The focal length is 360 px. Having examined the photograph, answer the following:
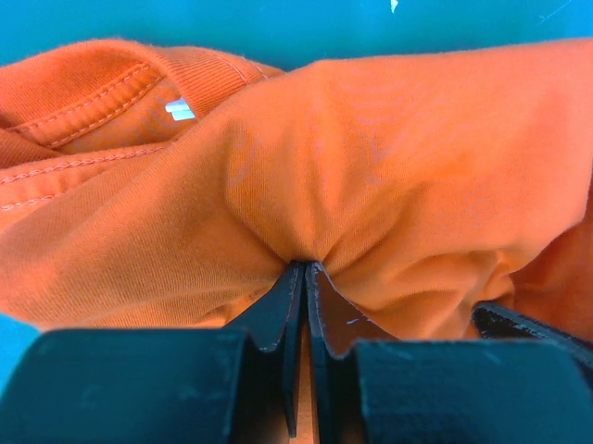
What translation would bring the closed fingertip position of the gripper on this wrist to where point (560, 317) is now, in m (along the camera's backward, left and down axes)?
(-0.003, -0.109, 0.021)

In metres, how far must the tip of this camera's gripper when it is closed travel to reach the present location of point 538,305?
0.103

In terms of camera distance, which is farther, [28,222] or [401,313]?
[401,313]

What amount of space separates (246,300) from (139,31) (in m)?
0.101

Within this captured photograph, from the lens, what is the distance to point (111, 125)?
0.122 m

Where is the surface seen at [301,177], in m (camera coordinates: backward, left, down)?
(-0.116, 0.000, -0.015)

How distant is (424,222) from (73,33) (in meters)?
0.136

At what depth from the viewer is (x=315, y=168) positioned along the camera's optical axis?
0.381 ft

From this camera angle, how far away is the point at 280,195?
11.7 centimetres

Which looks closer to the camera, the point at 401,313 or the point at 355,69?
the point at 355,69

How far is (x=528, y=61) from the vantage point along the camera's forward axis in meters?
0.119

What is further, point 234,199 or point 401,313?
point 401,313

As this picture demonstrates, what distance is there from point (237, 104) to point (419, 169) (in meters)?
0.063

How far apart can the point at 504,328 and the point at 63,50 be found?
7.14 inches

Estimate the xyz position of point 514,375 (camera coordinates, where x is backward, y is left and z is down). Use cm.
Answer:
(-3.1, -1.9, 1.3)

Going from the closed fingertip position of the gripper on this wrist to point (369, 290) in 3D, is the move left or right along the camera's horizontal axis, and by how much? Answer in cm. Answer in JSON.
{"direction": "right", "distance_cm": 2.4}

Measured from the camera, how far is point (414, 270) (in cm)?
13.2

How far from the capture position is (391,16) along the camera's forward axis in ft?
0.448

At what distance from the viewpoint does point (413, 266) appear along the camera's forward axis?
13.2cm

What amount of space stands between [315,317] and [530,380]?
61 mm

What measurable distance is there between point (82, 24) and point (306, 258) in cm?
11.0

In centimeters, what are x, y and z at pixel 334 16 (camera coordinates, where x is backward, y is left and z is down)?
(-13.3, -1.3, -7.7)

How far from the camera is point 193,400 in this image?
30 mm

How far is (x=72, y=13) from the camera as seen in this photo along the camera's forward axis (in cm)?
12.0

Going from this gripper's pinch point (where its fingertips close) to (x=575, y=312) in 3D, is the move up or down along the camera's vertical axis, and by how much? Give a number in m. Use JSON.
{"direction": "down", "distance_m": 0.018}
